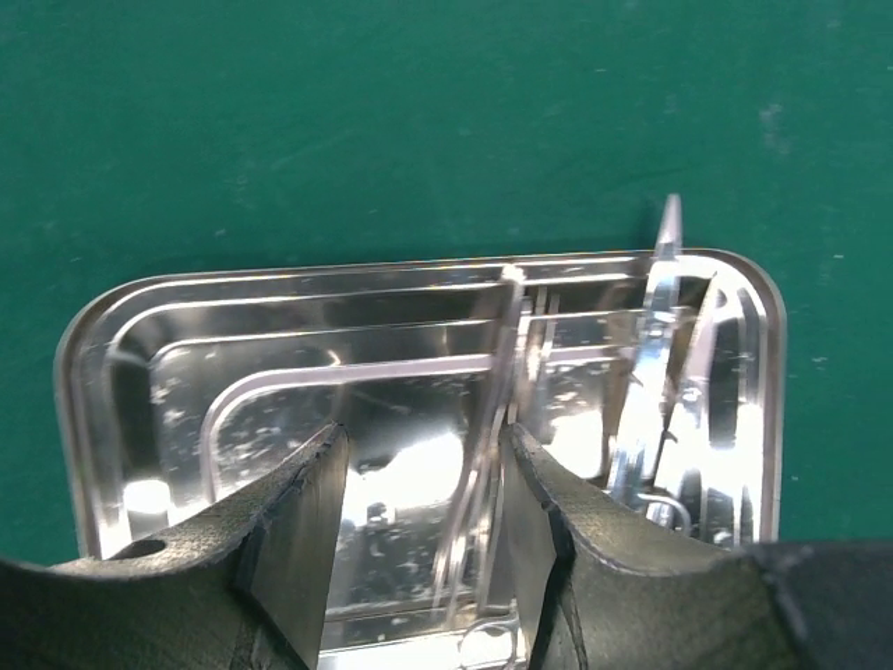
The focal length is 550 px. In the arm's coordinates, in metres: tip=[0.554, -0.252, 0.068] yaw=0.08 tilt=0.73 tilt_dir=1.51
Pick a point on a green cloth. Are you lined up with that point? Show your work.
Green cloth: pixel (230, 133)
Where the gripper would land if lowered straight down: (414, 394)
Error right in the picture ≈ -0.058 m
Error up in the picture ≈ 0.087 m
Picture right, in the arm's axes = (cos(yaw), sin(yaw)) = (cos(0.08), sin(0.08)) = (0.997, 0.080)
Picture up, in the arm's axes = (-sin(yaw), cos(yaw)) = (-0.080, 0.997)
Move = error right × picture right + error up × picture up = -0.058 × (0.997, 0.080) + 0.087 × (-0.080, 0.997) = (-0.065, 0.082) m
New position = tip + move = (0.554, -0.252) + (-0.065, 0.082) = (0.489, -0.170) m
Distance to move = √((-0.065)² + 0.082²) = 0.105 m
Lined up (within 0.02 m)? 0.105 ≥ 0.02, so no
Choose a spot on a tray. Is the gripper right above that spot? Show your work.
Tray: pixel (193, 377)
Where the gripper would land if lowered straight down: (414, 394)
Error right in the picture ≈ -0.074 m
Error up in the picture ≈ 0.008 m
Picture right, in the arm's axes = (cos(yaw), sin(yaw)) = (cos(0.08), sin(0.08)) = (0.997, 0.080)
Picture up, in the arm's axes = (-sin(yaw), cos(yaw)) = (-0.080, 0.997)
Move = error right × picture right + error up × picture up = -0.074 × (0.997, 0.080) + 0.008 × (-0.080, 0.997) = (-0.074, 0.002) m
New position = tip + move = (0.554, -0.252) + (-0.074, 0.002) = (0.480, -0.250) m
Distance to move = √((-0.074)² + 0.002²) = 0.074 m
Lined up (within 0.02 m)? 0.074 ≥ 0.02, so no
